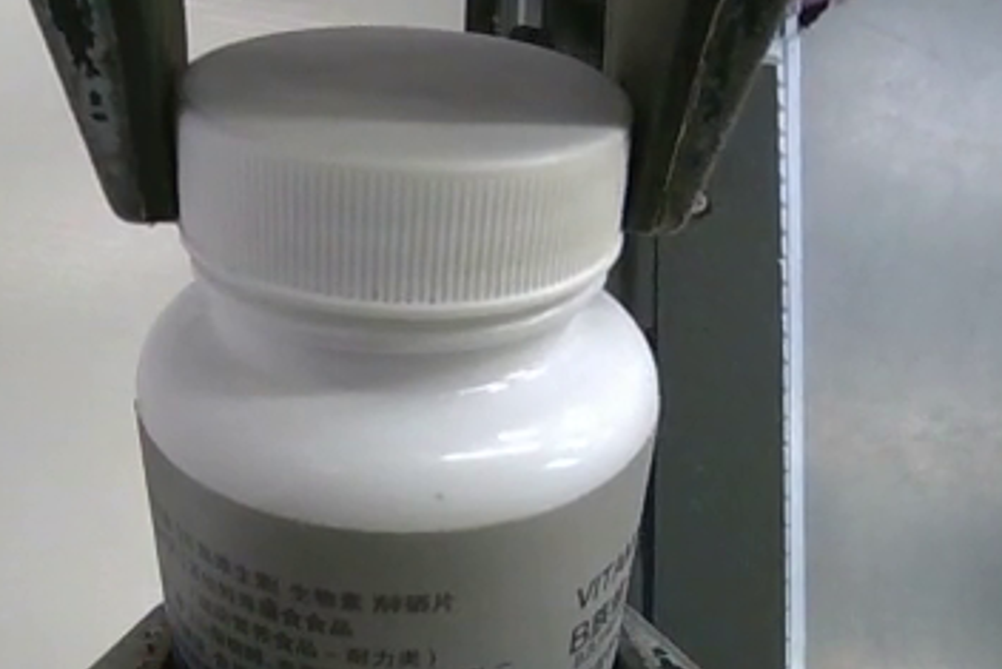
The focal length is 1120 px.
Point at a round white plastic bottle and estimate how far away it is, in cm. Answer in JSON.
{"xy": [397, 399], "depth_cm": 9.3}
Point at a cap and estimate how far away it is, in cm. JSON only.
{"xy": [391, 172], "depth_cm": 8.3}
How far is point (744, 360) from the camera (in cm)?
44.5
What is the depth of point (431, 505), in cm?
9.3
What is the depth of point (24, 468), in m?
0.361
